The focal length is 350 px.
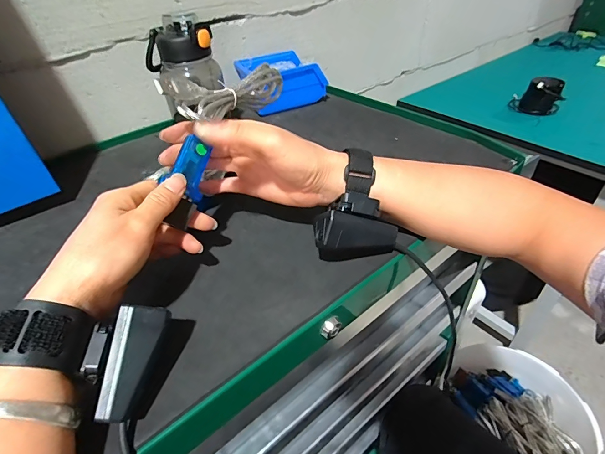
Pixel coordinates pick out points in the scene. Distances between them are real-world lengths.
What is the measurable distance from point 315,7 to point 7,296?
0.68 m

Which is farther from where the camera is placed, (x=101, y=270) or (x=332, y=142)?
(x=332, y=142)

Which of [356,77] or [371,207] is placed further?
[356,77]

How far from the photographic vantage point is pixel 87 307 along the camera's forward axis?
8.56 inches

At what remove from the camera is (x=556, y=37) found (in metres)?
1.28

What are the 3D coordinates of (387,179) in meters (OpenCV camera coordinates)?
(0.077, -0.042, 0.310)

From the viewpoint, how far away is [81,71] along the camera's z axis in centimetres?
50.2

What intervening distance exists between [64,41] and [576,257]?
65.0cm

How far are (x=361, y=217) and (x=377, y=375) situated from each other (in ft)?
1.07

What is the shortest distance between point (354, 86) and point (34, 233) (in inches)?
27.92

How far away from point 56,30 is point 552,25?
1.71m

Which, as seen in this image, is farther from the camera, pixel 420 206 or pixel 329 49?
pixel 329 49

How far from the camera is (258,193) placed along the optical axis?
343 mm

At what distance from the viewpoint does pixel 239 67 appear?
0.63m

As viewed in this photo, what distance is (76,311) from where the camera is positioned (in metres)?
0.21

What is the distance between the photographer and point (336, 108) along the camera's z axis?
0.62 m

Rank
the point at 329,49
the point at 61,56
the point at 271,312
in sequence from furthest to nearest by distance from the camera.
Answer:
the point at 329,49 > the point at 61,56 > the point at 271,312

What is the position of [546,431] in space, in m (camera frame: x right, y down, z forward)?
(0.516, 0.431, 0.730)

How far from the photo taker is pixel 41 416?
183mm

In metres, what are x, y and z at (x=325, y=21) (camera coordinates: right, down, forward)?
(0.047, -0.420, 0.706)

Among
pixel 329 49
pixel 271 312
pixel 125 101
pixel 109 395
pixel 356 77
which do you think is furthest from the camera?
pixel 356 77

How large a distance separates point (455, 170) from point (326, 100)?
385mm

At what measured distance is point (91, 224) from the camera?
0.756 ft
